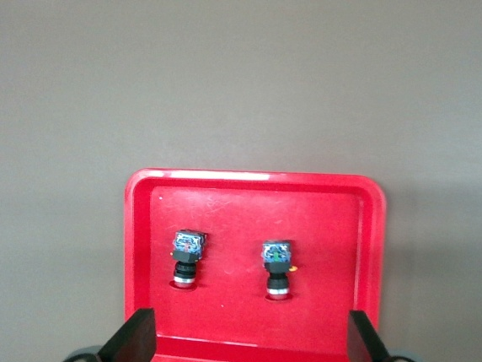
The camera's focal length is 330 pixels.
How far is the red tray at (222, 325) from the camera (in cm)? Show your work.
True span ≈ 33.4 cm
Edges: (124, 269), (380, 279)
Span in pixels = √((380 - 124)² + (279 - 269)²) = 256 px
Depth = focal length × true span / span in pixels = 330 × 33.4 / 256 = 43.1 cm
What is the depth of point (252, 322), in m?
0.452
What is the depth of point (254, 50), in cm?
42.2
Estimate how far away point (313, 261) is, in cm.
43.6
